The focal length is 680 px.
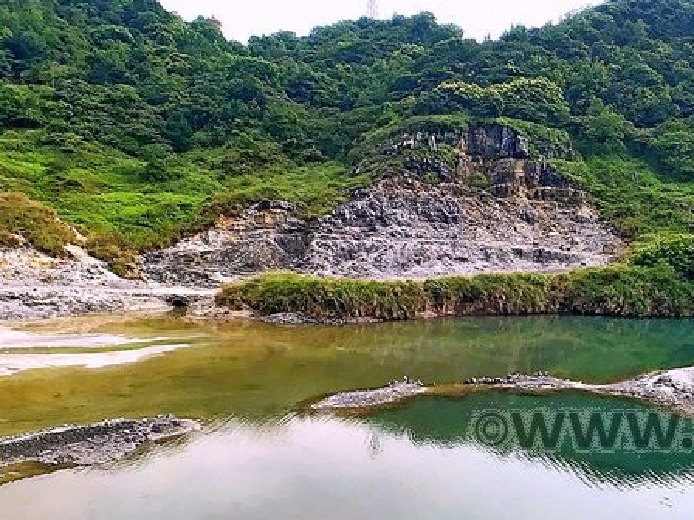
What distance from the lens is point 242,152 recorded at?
58243 mm

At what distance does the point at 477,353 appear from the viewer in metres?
24.3

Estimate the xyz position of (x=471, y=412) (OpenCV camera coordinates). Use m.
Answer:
(3.21, 3.88, 16.53)

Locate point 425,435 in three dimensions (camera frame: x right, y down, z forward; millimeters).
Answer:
(1804, 3967, 14750)

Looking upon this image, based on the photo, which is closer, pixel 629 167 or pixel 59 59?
pixel 629 167

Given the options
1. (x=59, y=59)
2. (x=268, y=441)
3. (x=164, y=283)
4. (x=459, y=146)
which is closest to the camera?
(x=268, y=441)

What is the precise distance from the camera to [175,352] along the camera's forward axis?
75.8ft

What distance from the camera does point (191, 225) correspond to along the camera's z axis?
42.7 metres

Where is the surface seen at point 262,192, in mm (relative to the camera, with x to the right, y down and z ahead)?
(-5045, -4123, 46088)

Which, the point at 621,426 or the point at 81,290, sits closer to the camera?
the point at 621,426

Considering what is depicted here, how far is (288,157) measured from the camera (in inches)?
2346

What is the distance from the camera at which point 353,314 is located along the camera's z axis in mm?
32207

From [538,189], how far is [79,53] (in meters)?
48.8

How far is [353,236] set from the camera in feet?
145

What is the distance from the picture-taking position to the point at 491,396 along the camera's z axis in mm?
17948

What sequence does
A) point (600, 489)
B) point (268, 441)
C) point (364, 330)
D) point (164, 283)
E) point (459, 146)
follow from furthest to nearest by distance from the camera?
point (459, 146), point (164, 283), point (364, 330), point (268, 441), point (600, 489)

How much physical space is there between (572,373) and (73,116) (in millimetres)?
50623

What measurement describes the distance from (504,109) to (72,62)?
42003mm

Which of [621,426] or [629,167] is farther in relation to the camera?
[629,167]

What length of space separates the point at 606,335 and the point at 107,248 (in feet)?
86.3

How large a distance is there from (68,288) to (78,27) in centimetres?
5920

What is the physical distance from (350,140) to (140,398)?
49.1 meters

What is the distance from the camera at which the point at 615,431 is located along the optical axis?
47.8ft
